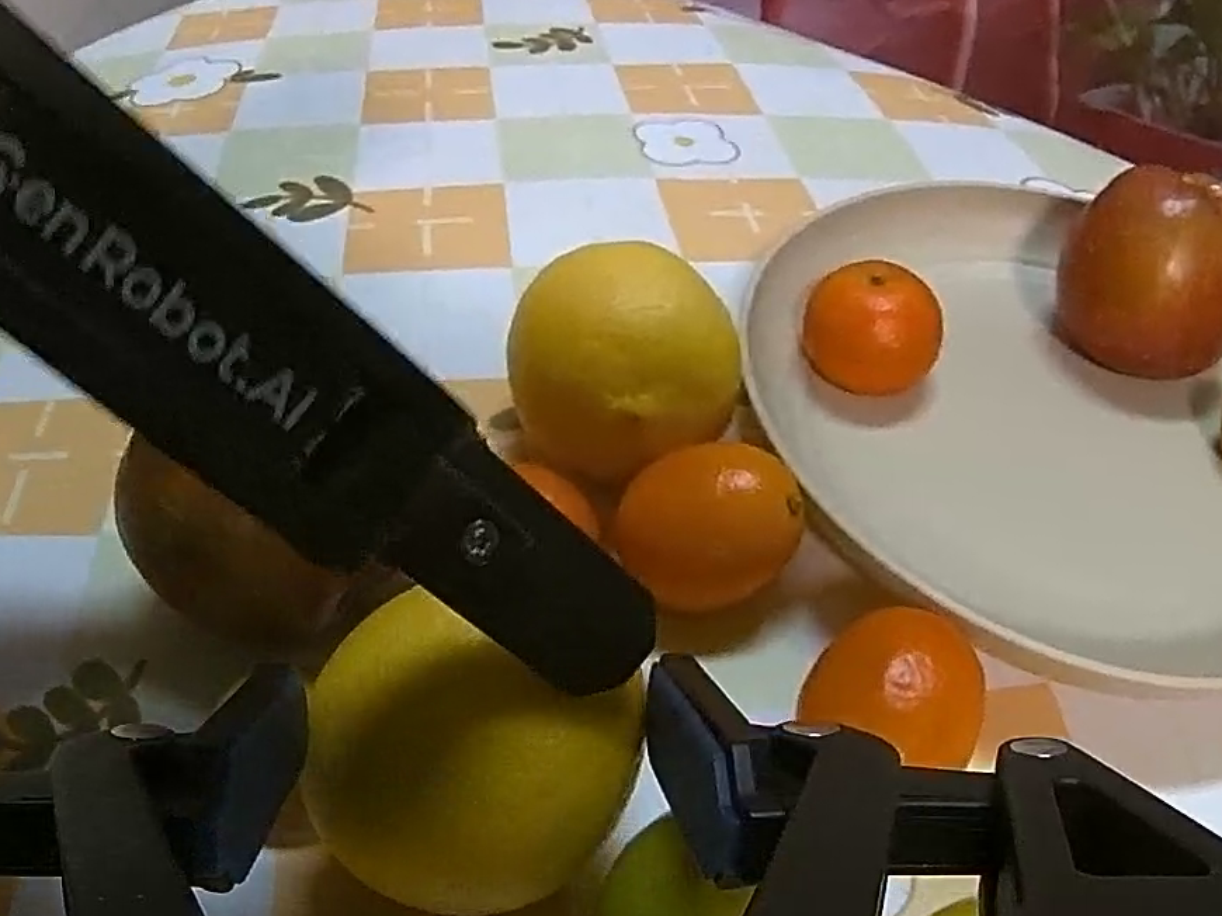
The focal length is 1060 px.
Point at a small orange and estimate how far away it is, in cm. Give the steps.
Position in the image: (707, 530)
Edges: (663, 456), (758, 592)
Size in the image = √((758 − 663)² + (592 − 456)²) = 166 px
Physical size ≈ 3.5 cm
Distance from the camera = focal length × physical size ÷ size in the image = 1060 × 3.5 ÷ 166 = 22.3 cm
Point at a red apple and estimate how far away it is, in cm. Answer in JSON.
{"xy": [1159, 263], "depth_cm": 24.3}
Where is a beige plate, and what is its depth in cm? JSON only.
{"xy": [1034, 492], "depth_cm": 24.4}
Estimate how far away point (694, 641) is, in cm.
22.4
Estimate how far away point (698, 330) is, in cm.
22.8
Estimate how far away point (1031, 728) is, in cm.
19.8
